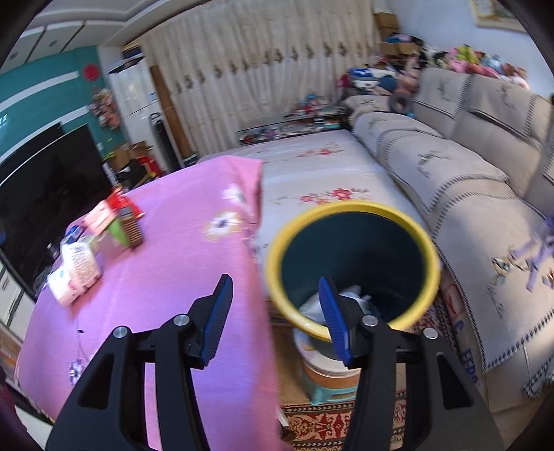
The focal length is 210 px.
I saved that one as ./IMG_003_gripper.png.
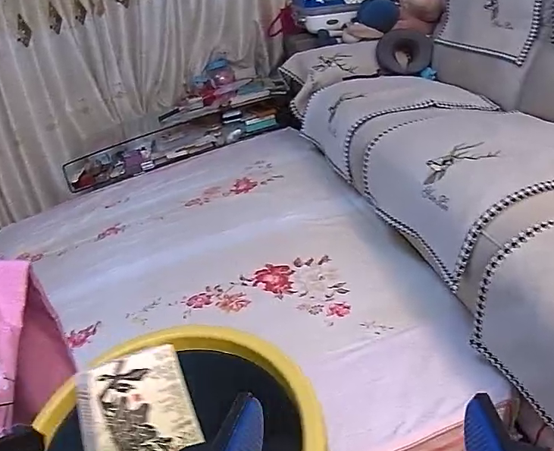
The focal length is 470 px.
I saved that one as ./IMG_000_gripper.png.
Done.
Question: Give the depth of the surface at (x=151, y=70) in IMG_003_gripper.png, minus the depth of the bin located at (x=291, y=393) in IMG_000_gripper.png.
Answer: 150.8 centimetres

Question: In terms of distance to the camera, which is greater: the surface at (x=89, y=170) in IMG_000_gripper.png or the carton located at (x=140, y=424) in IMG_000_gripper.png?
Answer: the surface at (x=89, y=170) in IMG_000_gripper.png

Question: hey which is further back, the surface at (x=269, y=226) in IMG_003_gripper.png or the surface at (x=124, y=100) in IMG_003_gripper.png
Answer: the surface at (x=124, y=100) in IMG_003_gripper.png

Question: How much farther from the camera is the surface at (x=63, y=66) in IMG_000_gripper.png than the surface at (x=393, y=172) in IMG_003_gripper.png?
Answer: 139.5 centimetres

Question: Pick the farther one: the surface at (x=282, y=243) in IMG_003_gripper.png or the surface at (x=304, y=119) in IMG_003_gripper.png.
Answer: the surface at (x=304, y=119) in IMG_003_gripper.png

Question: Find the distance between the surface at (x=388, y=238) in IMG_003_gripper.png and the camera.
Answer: 30.3 centimetres

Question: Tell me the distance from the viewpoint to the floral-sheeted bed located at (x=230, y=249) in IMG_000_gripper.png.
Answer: 140.9 centimetres

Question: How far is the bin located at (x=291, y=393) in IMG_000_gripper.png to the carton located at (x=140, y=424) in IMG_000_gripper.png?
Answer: 10.3 centimetres

